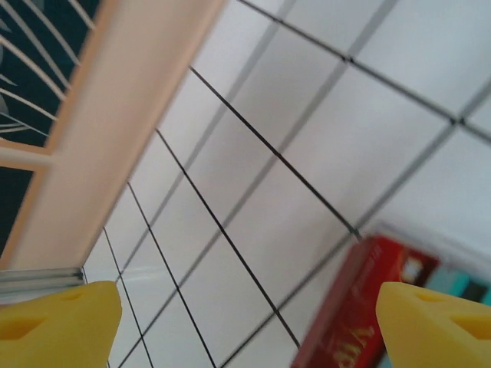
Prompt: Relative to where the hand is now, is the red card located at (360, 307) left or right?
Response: right

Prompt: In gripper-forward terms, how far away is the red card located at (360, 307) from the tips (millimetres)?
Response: 40

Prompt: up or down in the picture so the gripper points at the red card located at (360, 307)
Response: down

